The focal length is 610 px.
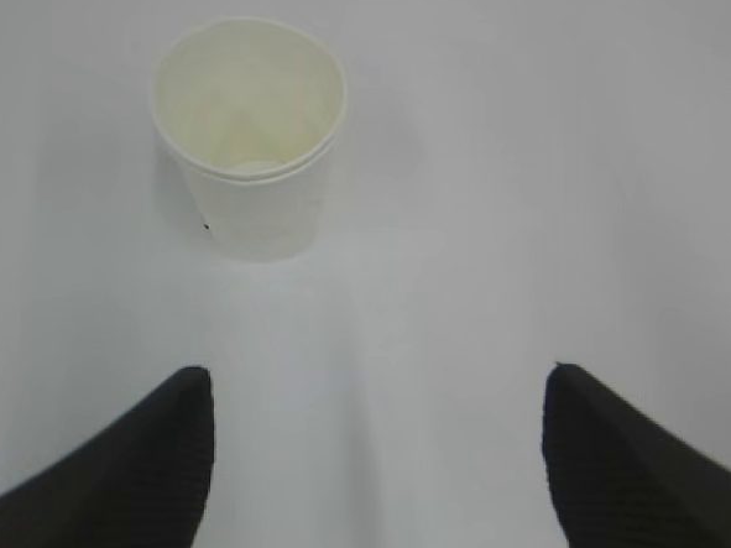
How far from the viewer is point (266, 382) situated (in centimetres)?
25.6

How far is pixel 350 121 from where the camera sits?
0.321 m

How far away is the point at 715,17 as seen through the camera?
1.264 feet

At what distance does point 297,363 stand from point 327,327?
0.021m

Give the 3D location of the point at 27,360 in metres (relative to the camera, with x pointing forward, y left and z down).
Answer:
(0.250, 0.136, 0.035)

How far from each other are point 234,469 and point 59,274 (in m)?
0.115

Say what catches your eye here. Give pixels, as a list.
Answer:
- cup [251,136]

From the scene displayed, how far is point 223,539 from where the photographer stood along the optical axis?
0.228 meters

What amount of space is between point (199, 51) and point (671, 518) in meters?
0.217

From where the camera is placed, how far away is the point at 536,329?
0.278 m

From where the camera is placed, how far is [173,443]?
9.7cm

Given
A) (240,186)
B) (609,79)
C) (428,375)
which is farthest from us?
(609,79)

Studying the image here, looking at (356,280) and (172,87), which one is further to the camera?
(356,280)

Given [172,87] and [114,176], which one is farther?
[114,176]

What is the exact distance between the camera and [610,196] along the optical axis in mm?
315

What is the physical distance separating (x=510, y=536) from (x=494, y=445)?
33 millimetres

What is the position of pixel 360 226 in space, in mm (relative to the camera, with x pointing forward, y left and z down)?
(293, 2, -23)

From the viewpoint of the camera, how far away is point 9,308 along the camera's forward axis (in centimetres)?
25.8
